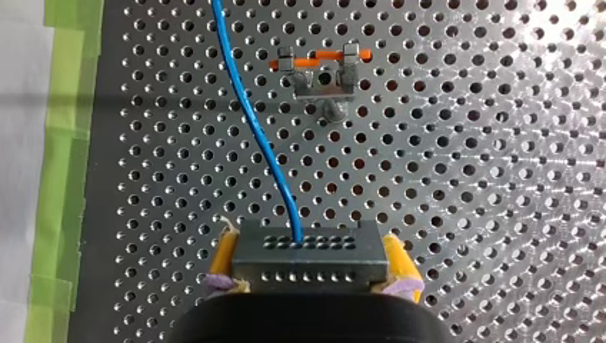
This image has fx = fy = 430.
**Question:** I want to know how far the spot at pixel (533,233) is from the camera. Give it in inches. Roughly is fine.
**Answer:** 12

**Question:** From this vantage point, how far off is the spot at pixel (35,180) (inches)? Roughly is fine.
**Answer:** 14

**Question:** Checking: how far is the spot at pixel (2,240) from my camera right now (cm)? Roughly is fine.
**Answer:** 36

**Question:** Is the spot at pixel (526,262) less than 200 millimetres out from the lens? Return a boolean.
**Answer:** False

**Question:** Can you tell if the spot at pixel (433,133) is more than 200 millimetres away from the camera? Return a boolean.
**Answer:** True

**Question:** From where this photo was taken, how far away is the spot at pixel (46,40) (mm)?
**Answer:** 349

